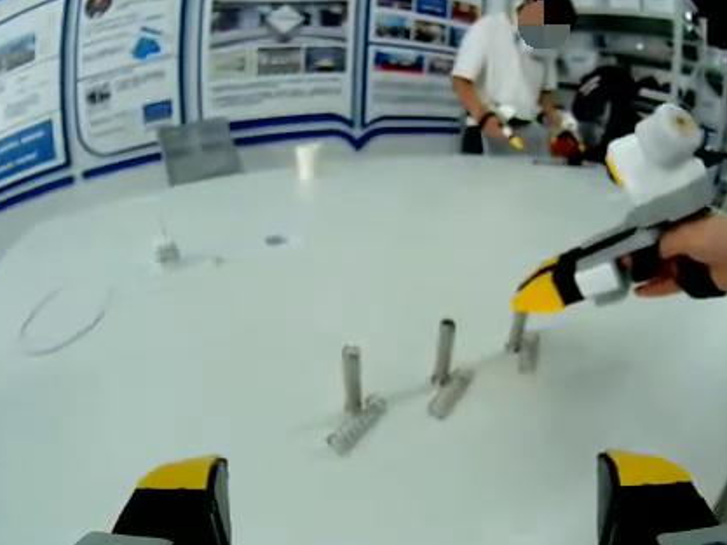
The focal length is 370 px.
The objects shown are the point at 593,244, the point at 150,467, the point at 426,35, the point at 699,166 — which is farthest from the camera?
the point at 426,35

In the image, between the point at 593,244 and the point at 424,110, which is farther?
the point at 424,110

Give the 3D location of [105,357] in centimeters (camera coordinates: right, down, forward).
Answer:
(-27.4, 8.5, 31.2)

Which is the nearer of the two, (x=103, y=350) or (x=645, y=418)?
(x=645, y=418)

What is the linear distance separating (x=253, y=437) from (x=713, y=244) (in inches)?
13.65

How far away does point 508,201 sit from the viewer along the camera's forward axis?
0.782m

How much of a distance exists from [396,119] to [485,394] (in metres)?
2.437

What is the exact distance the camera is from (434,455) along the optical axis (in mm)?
225

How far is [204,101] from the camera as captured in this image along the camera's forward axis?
1852 mm

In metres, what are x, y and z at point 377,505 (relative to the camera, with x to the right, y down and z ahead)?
(0.005, 0.142, 0.193)

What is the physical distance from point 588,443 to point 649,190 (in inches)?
7.33

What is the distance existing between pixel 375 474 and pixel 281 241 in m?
0.416

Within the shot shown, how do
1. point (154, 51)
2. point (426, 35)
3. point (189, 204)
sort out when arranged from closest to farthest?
point (189, 204), point (154, 51), point (426, 35)

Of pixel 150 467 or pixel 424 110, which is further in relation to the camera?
pixel 424 110

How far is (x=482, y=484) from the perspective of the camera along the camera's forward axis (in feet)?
0.655

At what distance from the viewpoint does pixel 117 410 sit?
0.830 ft

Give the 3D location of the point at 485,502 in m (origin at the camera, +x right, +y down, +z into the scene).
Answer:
(0.072, 0.143, 0.187)

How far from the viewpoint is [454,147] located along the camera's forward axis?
270.8 cm

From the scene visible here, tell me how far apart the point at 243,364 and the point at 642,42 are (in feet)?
13.746

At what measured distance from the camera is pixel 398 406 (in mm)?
269

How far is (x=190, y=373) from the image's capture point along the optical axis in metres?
0.300

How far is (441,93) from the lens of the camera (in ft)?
7.995

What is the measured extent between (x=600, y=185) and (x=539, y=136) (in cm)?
53.7
